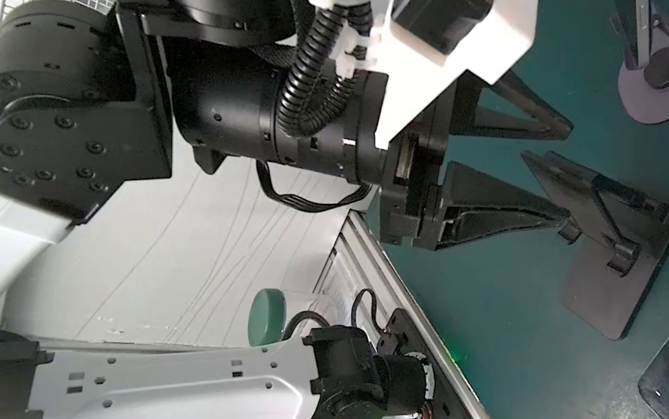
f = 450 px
Input: Less than 100 mm between the lens and the surface at (27, 256)?
Output: Nope.
Input: Which has the lower depth value, the surface at (286, 98) or the surface at (184, 390)?
Output: Depth-wise, of the surface at (286, 98) and the surface at (184, 390), the nearer is the surface at (286, 98).
Input: Using depth, how far is the surface at (286, 98) from the surface at (184, 390)?
Output: Between the surface at (286, 98) and the surface at (184, 390), the distance is 275 mm.
